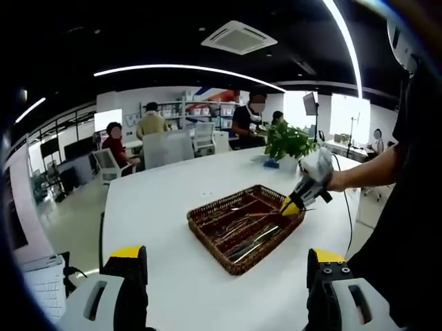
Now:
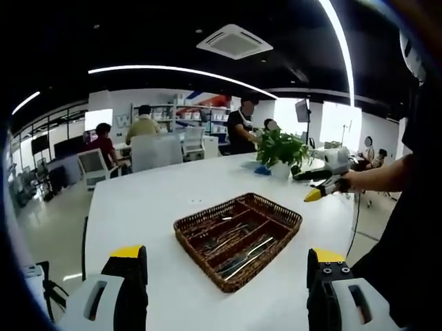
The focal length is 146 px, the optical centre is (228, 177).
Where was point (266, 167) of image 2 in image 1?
[274, 160]
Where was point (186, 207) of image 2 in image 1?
[198, 199]
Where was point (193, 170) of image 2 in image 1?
[203, 165]
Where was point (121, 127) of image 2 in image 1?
[131, 126]
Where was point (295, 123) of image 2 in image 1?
[304, 116]
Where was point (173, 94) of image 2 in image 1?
[181, 91]
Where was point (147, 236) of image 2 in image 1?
[161, 227]
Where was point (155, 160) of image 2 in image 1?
[167, 156]
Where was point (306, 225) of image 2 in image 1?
[310, 216]
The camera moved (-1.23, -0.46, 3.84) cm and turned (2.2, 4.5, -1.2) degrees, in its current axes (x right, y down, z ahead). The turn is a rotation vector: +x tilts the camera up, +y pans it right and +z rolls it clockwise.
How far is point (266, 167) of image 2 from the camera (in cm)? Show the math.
Same point in image 1: (274, 160)
Lens distortion: small
Corrected for the turn = (274, 160) rotated by (-2.2, -4.5, 1.2) degrees = (262, 167)
Disparity in x = 262 - 266 = -4 px, too small to triangulate
Depth ≈ 93.8 cm
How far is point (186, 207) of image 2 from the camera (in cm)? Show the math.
Same point in image 1: (198, 199)
Lens distortion: small
Corrected for the turn = (198, 199) rotated by (-2.2, -4.5, 1.2) degrees = (185, 204)
Disparity in y = 204 - 207 = -3 px, too small to triangulate
Depth ≈ 52.0 cm
